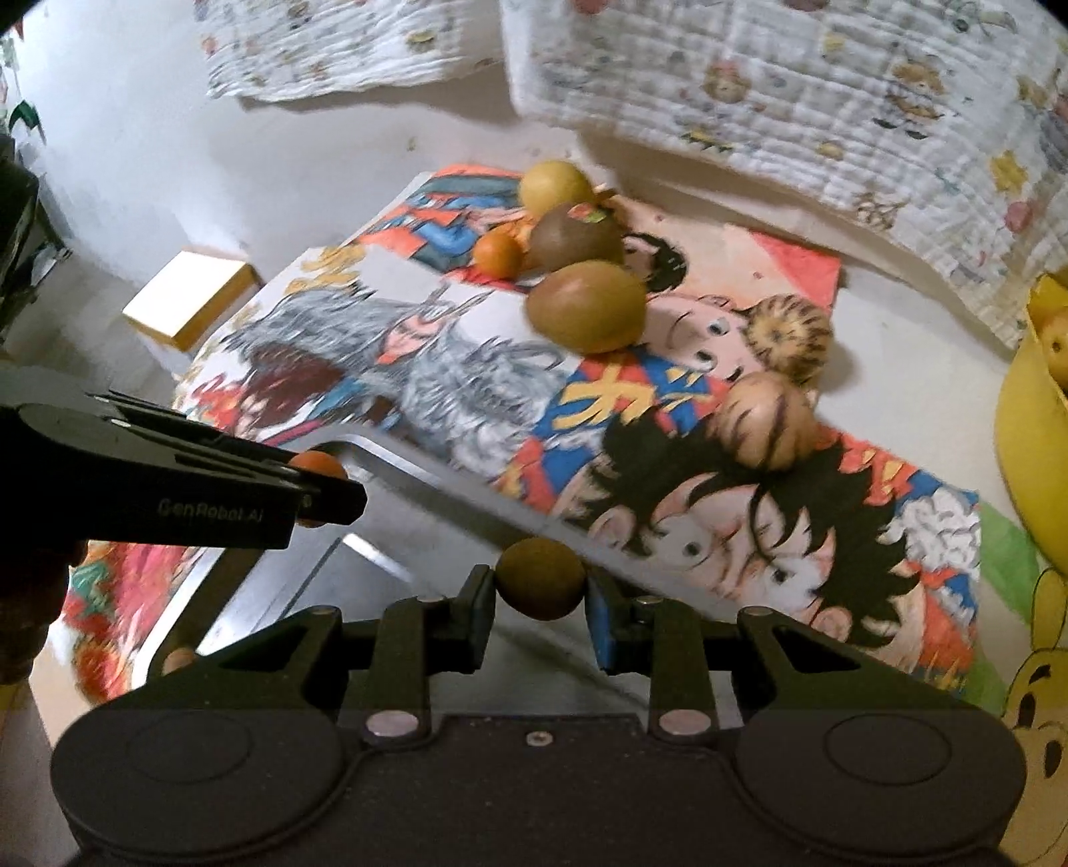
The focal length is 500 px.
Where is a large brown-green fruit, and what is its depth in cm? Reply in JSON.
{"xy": [587, 308], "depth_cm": 25.6}
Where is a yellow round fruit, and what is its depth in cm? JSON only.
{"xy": [554, 182], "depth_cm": 33.0}
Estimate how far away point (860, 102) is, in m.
0.197
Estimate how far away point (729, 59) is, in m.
0.219
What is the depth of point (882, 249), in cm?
27.6
